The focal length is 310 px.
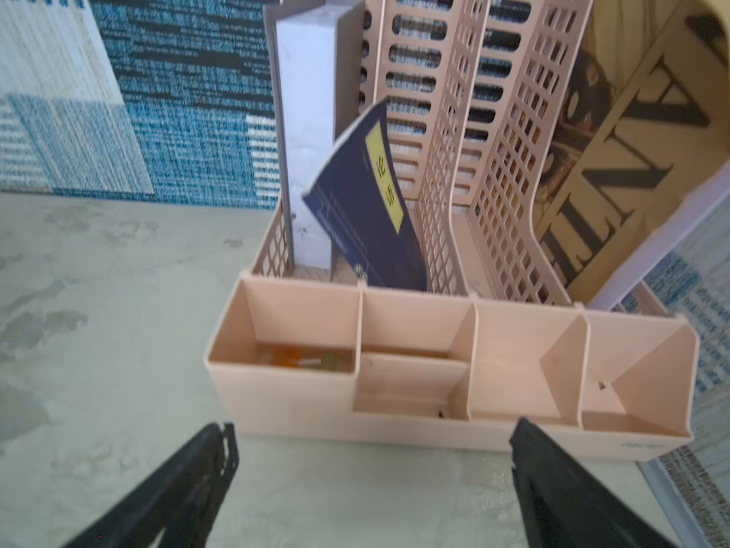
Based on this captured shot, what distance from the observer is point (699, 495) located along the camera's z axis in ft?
0.858

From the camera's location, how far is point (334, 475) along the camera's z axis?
22.1 cm

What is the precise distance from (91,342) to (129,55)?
30.4cm

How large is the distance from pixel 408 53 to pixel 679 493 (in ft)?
1.579

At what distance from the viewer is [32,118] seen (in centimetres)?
39.1

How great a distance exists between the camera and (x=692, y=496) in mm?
267

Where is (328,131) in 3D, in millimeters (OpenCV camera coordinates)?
(-30, -109, 252)

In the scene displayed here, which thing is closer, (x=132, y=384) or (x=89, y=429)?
(x=89, y=429)

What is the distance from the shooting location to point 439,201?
334mm

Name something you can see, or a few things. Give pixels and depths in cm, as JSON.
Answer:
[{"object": "magazine", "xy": [624, 180], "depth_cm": 21.1}, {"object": "pink organizer", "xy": [293, 394], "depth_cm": 18.4}, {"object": "dark blue book", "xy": [364, 204], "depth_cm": 23.6}, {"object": "white folder", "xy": [305, 118], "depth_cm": 24.9}]

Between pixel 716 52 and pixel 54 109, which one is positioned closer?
pixel 716 52

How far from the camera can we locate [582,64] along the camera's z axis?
25.5 centimetres

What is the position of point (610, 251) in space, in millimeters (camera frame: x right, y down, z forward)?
(178, -15, 218)

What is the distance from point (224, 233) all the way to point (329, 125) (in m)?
0.217

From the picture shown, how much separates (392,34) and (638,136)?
24.8 centimetres

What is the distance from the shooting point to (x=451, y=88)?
0.327 meters

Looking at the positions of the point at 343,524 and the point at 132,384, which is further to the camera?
the point at 132,384

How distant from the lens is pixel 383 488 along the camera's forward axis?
0.218 metres
